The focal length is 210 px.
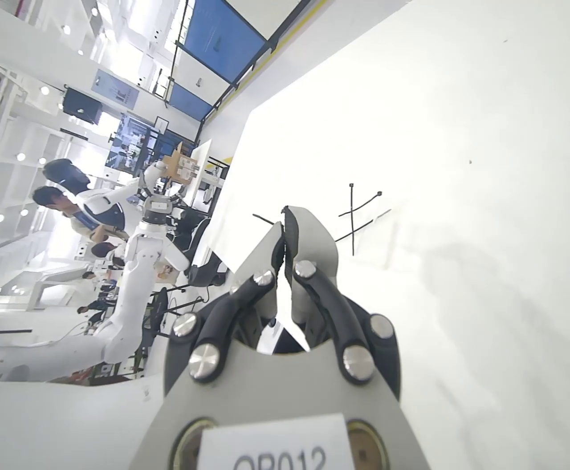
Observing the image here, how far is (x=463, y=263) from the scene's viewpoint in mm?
187

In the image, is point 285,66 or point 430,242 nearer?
point 430,242

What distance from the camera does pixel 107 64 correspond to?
4.04m

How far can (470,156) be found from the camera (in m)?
0.20

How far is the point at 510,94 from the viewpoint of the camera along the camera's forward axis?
0.19 meters

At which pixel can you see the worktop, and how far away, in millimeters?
(467, 111), 218 millimeters

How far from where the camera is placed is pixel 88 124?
165.33 inches

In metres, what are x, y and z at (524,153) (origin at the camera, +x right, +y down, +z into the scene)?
(0.206, -0.061, 0.174)

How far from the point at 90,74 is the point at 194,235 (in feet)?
15.20

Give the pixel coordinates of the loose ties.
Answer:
(353,218)

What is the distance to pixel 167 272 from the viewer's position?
9.087 ft

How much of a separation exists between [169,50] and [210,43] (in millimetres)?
2144

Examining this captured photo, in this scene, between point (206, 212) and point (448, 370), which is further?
point (206, 212)

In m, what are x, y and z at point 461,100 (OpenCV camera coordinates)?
(0.197, -0.140, 0.226)

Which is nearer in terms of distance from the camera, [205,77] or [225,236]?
[225,236]

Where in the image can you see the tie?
(262, 219)

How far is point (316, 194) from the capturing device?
377 millimetres

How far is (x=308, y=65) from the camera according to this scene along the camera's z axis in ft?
5.98

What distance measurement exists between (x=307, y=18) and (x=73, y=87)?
4797mm

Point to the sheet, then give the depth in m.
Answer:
[392,241], 0.245 m

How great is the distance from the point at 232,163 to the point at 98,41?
580.9 cm
